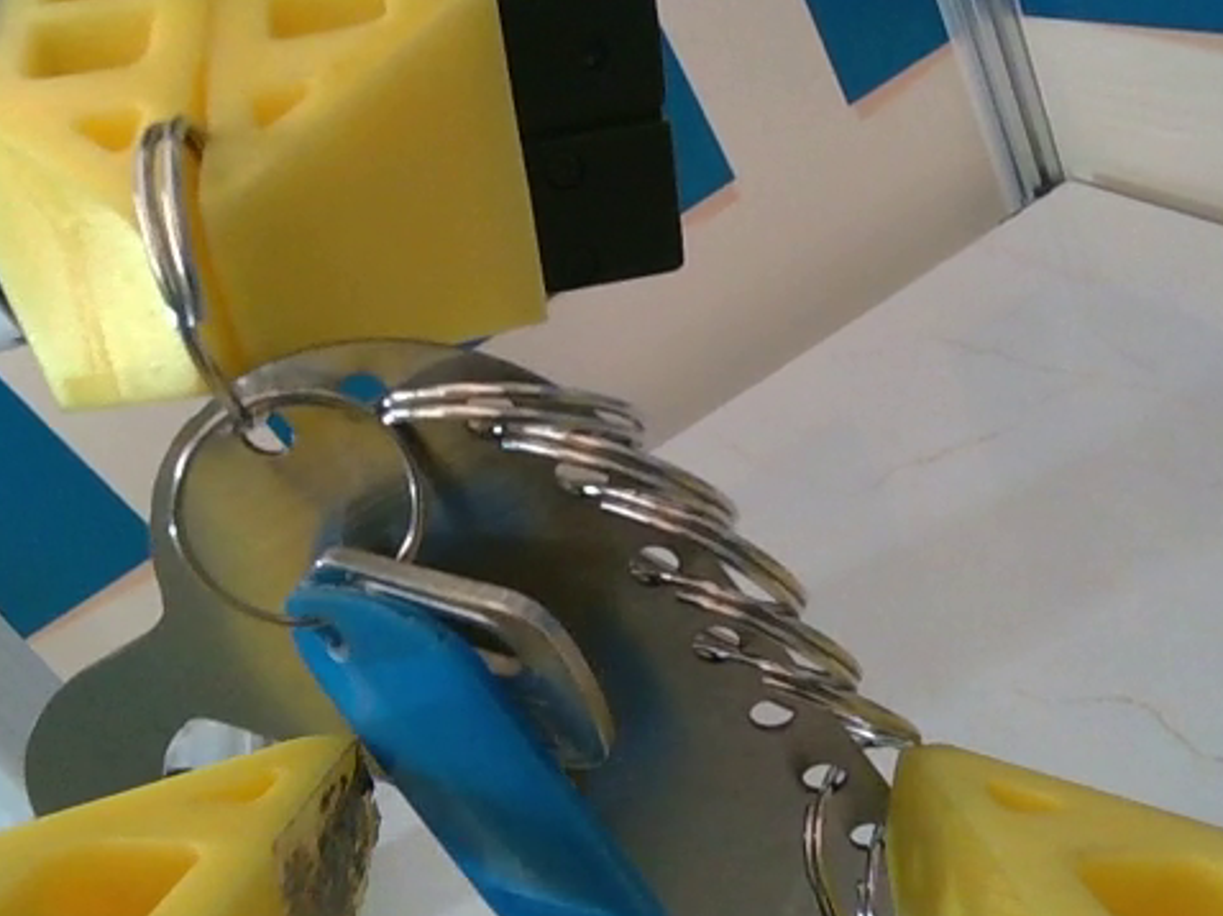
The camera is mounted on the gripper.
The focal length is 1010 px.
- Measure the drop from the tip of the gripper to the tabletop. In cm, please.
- 35 cm
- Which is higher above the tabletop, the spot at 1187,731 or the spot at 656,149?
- The spot at 656,149
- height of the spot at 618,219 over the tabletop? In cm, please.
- 37 cm
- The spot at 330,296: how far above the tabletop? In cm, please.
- 40 cm
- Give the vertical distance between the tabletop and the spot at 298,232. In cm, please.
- 41 cm
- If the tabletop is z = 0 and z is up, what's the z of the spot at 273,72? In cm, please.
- 42 cm
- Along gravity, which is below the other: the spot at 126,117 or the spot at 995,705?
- The spot at 995,705
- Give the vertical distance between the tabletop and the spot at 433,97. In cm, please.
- 41 cm
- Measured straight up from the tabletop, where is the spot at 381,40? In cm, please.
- 41 cm
